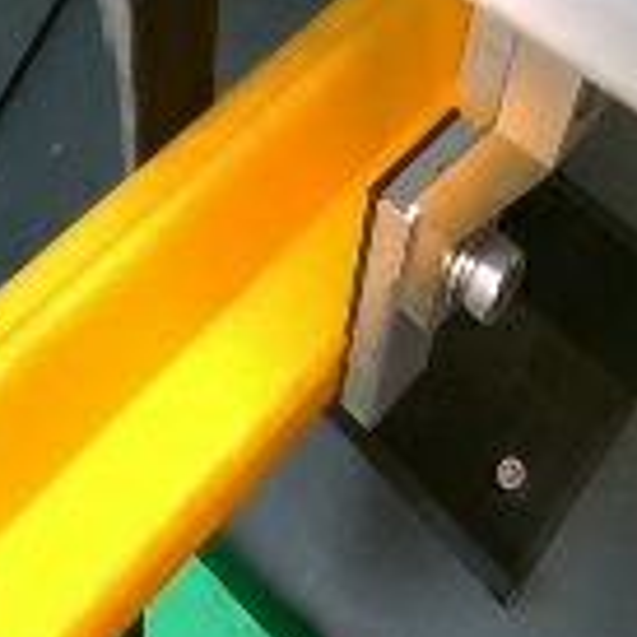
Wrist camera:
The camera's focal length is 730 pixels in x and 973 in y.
The distance between the lens and the surface at (48, 34) is 408 millimeters.
The distance between the lens and the surface at (183, 90) is 160 millimeters.
The distance between the lens and the surface at (72, 313) is 123 millimeters.
The distance between the lens and the surface at (262, 155) is 142 millimeters.
